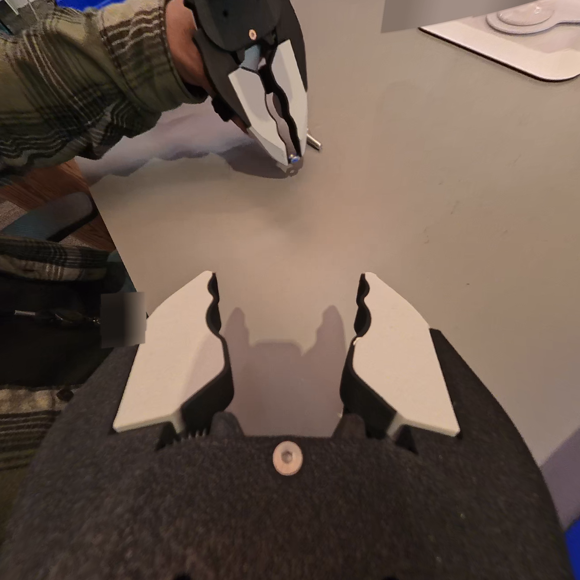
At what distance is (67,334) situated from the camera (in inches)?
10.42

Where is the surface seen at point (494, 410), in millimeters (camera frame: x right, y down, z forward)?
(53, 31, 62)

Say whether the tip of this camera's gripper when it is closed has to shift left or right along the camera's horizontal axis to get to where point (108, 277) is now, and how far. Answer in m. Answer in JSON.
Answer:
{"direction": "left", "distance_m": 0.289}

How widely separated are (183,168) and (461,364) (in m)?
0.373

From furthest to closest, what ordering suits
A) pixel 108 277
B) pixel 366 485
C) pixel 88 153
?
pixel 108 277 → pixel 88 153 → pixel 366 485

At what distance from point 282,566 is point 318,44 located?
545 millimetres

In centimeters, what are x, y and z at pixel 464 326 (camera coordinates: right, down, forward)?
(14.8, 3.1, 20.7)

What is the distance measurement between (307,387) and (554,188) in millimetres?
304

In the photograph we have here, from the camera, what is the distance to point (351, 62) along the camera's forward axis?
1.151 feet

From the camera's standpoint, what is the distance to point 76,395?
0.064m

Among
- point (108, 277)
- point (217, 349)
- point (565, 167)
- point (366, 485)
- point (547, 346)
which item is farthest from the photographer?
point (108, 277)

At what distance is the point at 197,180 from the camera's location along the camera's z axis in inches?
12.50

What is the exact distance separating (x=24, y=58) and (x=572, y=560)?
57.5 centimetres

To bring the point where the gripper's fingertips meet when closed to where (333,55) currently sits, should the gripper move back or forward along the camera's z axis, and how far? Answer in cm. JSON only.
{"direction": "forward", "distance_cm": 22.0}

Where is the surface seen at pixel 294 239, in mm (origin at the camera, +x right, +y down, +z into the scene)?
(5, -55, 264)

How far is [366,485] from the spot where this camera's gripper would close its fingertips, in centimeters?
10.9

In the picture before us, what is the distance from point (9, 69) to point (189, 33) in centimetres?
18.5

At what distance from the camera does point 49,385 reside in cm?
22.7

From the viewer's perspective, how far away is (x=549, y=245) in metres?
0.219

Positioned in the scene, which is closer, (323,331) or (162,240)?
(323,331)

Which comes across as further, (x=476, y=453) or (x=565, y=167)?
(x=565, y=167)

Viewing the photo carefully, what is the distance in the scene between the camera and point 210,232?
0.285 metres

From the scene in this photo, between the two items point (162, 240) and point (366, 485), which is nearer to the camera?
point (366, 485)

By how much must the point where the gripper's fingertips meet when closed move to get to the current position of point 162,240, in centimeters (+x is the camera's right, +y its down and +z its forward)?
(-15.2, -5.0, 14.8)

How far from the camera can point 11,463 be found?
18.6 cm

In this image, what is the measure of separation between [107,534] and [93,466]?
16 millimetres

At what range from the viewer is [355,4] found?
0.400 meters
